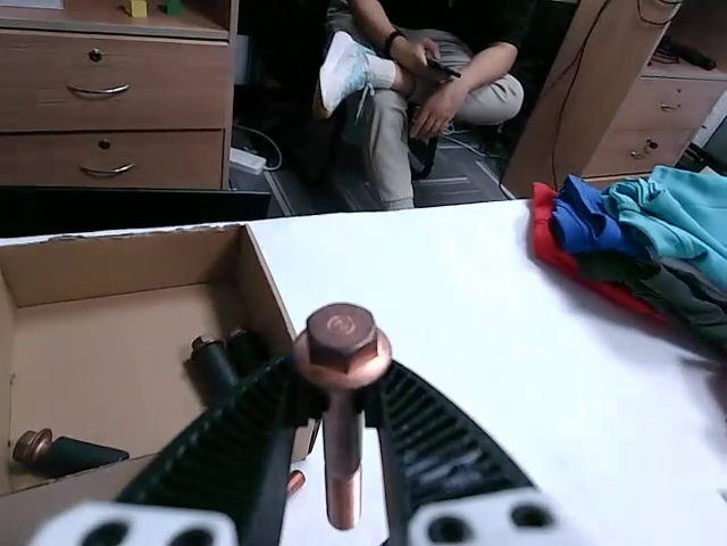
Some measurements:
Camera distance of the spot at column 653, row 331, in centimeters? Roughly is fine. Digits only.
46

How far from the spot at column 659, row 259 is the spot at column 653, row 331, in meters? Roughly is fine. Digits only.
0.08

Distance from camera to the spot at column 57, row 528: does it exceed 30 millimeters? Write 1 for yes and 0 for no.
1

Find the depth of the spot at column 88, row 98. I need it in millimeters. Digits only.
999

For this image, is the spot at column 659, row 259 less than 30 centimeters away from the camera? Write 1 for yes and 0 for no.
0

